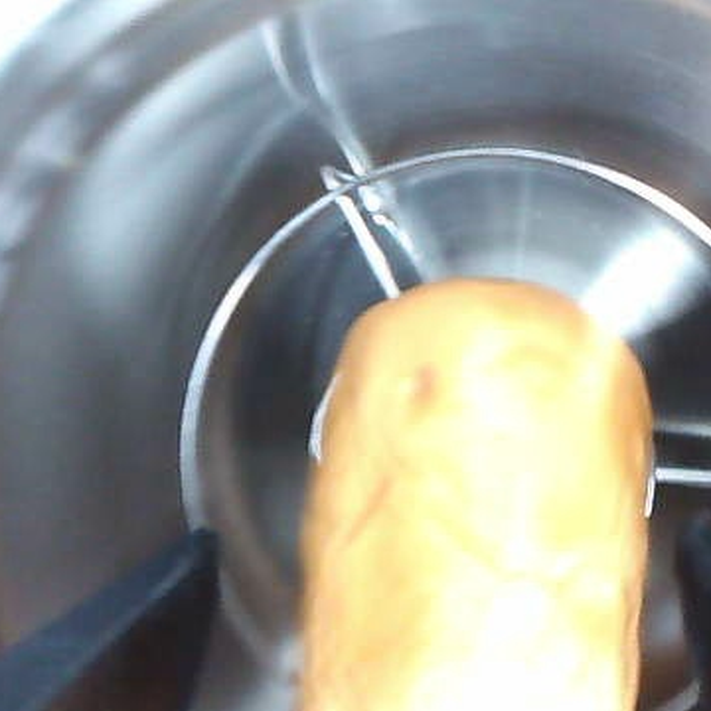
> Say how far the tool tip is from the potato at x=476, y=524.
1.4 centimeters
